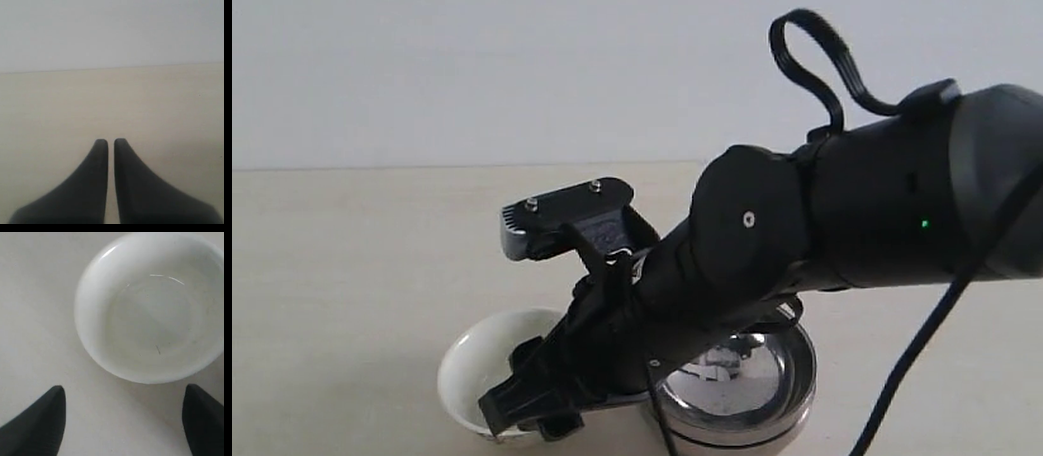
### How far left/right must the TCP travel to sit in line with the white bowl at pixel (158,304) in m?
Right by 0.035 meters.

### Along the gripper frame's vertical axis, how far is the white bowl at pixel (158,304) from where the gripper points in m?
Up by 0.021 meters.

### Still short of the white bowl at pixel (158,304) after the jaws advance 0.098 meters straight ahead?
Yes.

